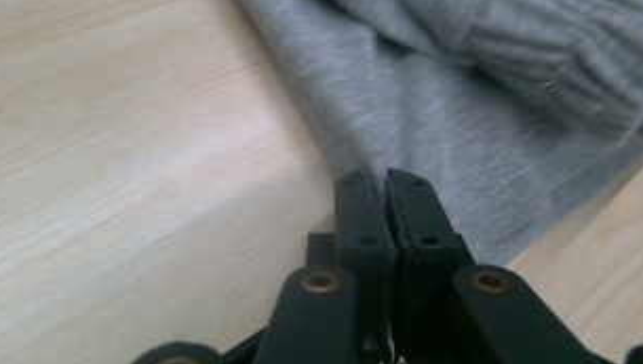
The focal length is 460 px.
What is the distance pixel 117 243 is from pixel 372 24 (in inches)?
2.99

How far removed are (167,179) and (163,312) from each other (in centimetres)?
2.9

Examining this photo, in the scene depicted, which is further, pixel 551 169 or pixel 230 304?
pixel 551 169

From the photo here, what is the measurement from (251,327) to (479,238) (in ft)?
0.18

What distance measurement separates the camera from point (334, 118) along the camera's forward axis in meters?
0.10

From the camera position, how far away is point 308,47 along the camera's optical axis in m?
0.10

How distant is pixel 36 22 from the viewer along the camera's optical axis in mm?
108

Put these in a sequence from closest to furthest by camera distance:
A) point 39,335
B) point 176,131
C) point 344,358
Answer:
point 344,358 → point 39,335 → point 176,131

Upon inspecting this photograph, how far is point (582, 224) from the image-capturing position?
0.462ft

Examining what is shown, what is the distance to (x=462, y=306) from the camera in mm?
63

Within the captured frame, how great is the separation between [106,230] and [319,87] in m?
0.06

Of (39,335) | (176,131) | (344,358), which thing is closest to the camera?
(344,358)

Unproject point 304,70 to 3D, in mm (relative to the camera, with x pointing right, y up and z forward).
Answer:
(-4, 25, 102)

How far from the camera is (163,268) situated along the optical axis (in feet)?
0.33

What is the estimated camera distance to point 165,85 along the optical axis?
11.3cm

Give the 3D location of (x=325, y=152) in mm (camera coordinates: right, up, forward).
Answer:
(1, 7, 110)

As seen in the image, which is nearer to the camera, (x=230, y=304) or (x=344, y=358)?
(x=344, y=358)

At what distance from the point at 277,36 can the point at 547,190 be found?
80mm

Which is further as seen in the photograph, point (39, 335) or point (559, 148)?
point (559, 148)

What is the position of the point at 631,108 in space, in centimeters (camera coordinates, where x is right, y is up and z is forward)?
(7.3, 1.7, 10.5)

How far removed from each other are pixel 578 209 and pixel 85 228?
0.14 meters

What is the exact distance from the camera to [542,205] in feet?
0.39

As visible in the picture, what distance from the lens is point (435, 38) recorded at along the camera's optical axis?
109 mm
